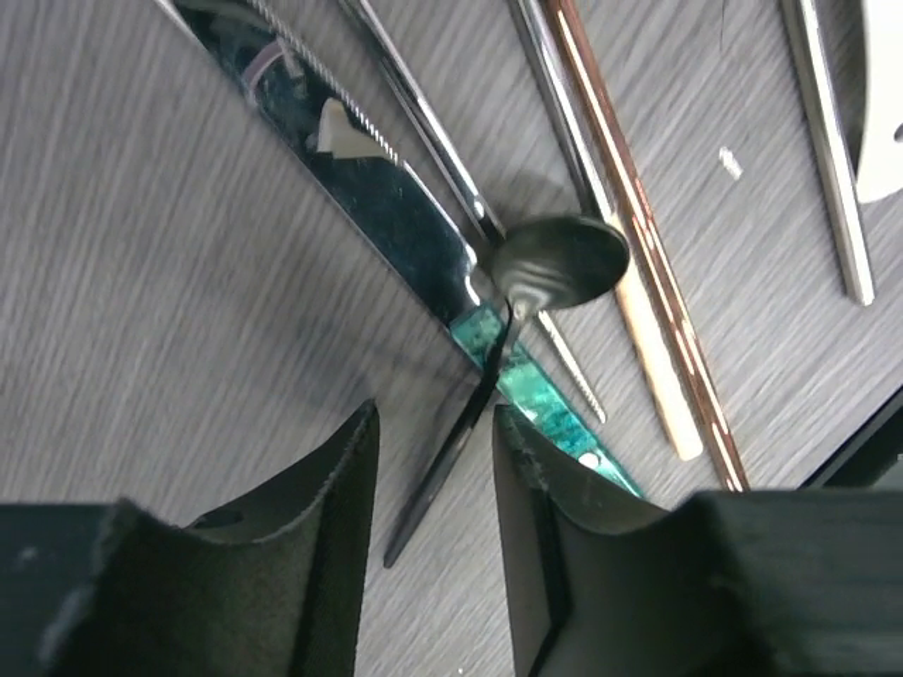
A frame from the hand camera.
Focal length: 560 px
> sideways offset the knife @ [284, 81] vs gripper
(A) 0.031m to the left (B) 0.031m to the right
(A)
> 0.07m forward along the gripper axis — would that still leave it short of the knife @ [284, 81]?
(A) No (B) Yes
(A)
